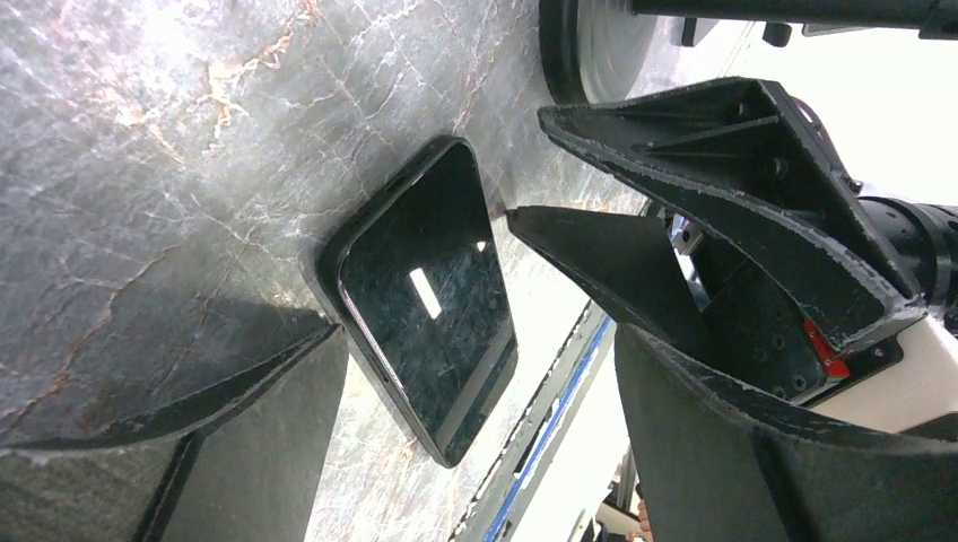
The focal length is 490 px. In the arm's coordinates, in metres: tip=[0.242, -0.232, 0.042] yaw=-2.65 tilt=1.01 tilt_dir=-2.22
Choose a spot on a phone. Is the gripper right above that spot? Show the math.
Phone: at (410, 281)
Spot straight below the gripper: (406, 302)
Offset right in the image ≈ 0.004 m
Offset up in the image ≈ 0.007 m
Image right, in the arm's axes = (cos(yaw), sin(yaw)) = (cos(-2.65), sin(-2.65)) = (-0.882, -0.472)
Image up, in the arm's axes = (-sin(yaw), cos(yaw)) = (0.472, -0.882)
Move = offset right × image right + offset up × image up = 0.004 × (-0.882, -0.472) + 0.007 × (0.472, -0.882) = (0.000, -0.008) m
Target = tip + move = (0.242, -0.232) + (0.000, -0.008) = (0.242, -0.240) m
Distance to move = √(0.000² + (-0.008)²) = 0.008 m
Lined up (within 0.02 m)? 0.008 < 0.02, so yes
